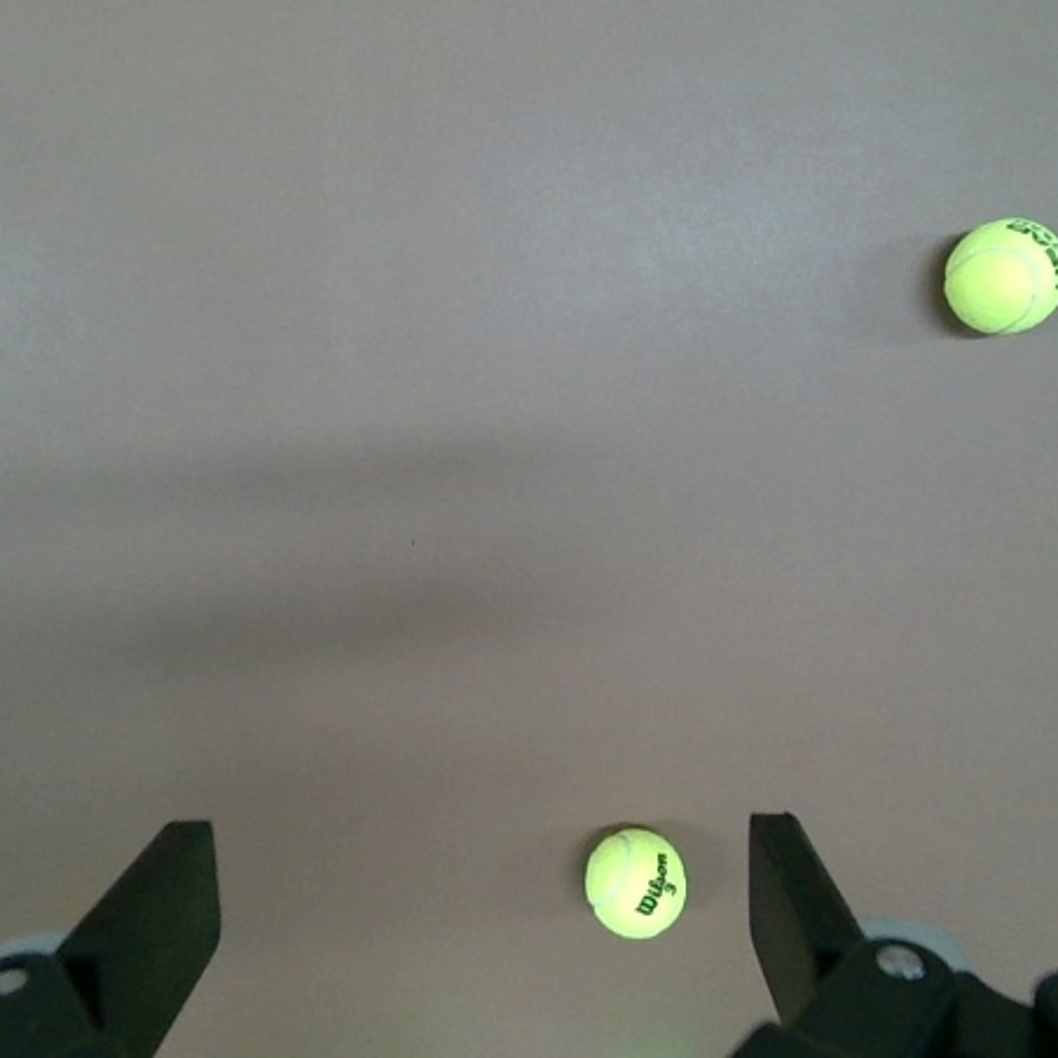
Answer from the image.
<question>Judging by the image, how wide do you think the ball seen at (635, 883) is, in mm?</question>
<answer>around 69 mm</answer>
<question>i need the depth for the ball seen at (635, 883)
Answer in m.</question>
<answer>around 0.595 m</answer>
